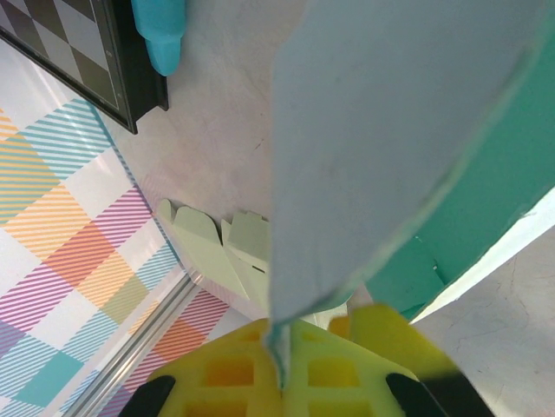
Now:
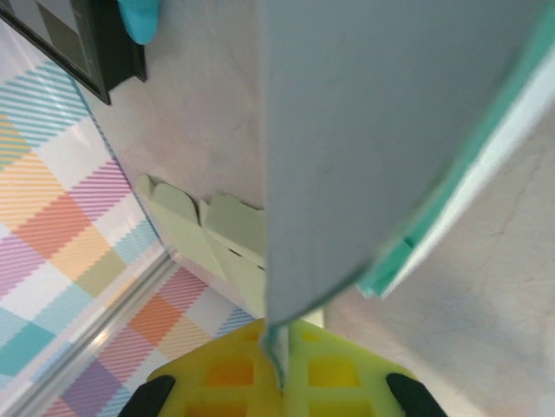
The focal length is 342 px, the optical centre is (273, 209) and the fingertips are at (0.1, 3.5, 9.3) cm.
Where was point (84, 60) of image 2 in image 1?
[113, 94]
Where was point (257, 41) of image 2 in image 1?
[274, 64]
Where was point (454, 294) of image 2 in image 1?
[483, 294]
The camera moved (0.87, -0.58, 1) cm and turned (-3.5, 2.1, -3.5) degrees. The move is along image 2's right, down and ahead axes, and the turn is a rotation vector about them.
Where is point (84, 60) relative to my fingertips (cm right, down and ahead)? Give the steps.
Match in image 1: (113, 94)
Lens distortion: small
With the camera's turn undone = (113, 94) rotated by (3.5, -2.1, 3.5) degrees = (102, 57)
Shift in x = 102 - 84 = 18 px
Pixels from centre = 102 - 273 = -171 px
Depth = (focal length × move right - pixels from centre × move ahead) / shift = (342 × 0.87 - (-171) × 1) / 18 = (297.54 - (-171)) / 18 = 468.54 / 18 = 26.0 cm
Right of the camera ≈ -14.5 cm
Down from the camera ≈ -11.5 cm
From the fingertips = (right, down, depth) - fingertips = (-14.5, -11.5, 26.0) - (0.1, 3.5, 9.3) = (-14.6, -15.0, 16.7) cm
Is that point where the fingertips would close? no
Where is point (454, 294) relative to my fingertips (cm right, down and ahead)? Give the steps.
Match in image 1: (483, 294)
Lens distortion: small, but the parallax is too slight for a reliable depth
Estimated depth ≈ 25.6 cm
Right of the camera ≈ 13.7 cm
Down from the camera ≈ 6.4 cm
From the fingertips = (right, down, depth) - fingertips = (13.7, 6.4, 25.6) - (0.1, 3.5, 9.3) = (13.6, 2.9, 16.3) cm
Is that point where the fingertips would close? no
